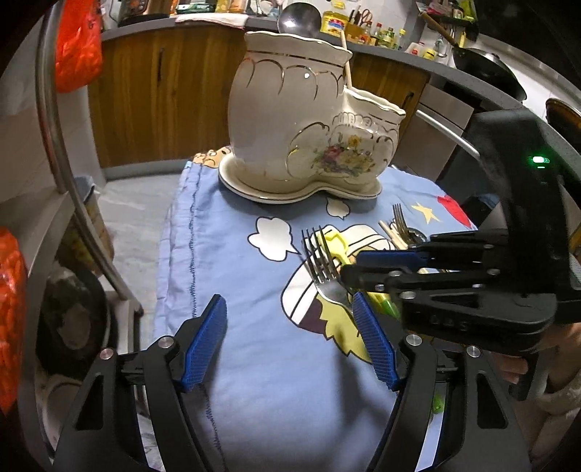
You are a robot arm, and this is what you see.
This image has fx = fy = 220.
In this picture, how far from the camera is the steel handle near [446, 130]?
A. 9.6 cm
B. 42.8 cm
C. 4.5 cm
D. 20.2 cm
B. 42.8 cm
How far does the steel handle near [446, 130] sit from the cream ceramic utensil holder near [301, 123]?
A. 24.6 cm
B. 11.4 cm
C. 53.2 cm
C. 53.2 cm
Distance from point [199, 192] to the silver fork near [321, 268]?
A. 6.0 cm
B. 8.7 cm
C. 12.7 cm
C. 12.7 cm
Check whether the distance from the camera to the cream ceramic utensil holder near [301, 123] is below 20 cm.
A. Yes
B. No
A. Yes
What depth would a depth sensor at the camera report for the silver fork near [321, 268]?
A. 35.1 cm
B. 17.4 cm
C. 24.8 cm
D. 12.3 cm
B. 17.4 cm
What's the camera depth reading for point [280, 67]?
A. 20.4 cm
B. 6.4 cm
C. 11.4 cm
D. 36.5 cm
C. 11.4 cm
